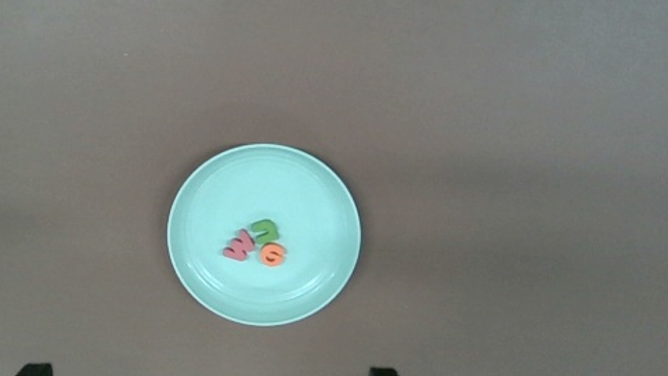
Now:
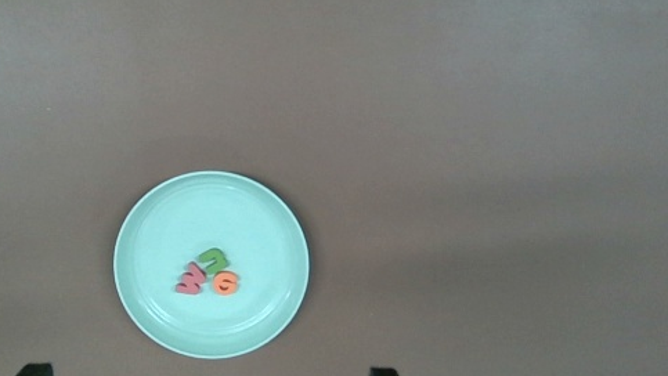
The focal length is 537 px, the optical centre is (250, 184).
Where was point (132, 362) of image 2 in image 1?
[168, 313]
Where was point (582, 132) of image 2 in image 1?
[655, 165]
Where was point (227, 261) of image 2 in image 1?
[278, 234]
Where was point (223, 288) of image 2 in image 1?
[269, 259]
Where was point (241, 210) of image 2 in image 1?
[302, 187]
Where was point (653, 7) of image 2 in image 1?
out of view
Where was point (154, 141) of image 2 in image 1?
[227, 104]
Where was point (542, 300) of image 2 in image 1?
[575, 320]
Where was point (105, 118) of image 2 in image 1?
[182, 73]
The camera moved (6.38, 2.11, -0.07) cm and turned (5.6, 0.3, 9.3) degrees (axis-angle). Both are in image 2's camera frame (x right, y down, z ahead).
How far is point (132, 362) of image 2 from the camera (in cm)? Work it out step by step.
In image 1: (168, 313)
Lens distortion: small
Corrected for the turn = (168, 313) rotated by (-5.6, -0.3, -9.3) degrees = (190, 382)
Parallax in x = 190 - 132 = 58 px
Pixels from centre = 190 - 250 = -60 px
Depth = (focal length * move right - pixels from centre * move ahead) / parallax = (537 * 6.38 - (-60) * (-0.07)) / 58 = (3426.06 - 4.2) / 58 = 3421.86 / 58 = 59.0 cm
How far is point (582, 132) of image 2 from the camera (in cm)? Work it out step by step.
In image 1: (655, 165)
Lens distortion: small
Corrected for the turn = (655, 165) rotated by (-5.6, -0.3, -9.3) degrees = (645, 153)
Parallax in x = 645 - 582 = 63 px
Pixels from centre = 645 - 250 = 395 px
Depth = (focal length * move right - pixels from centre * move ahead) / parallax = (537 * 6.38 - 395 * (-0.07)) / 63 = (3426.06 - (-27.65)) / 63 = 3453.71 / 63 = 54.8 cm
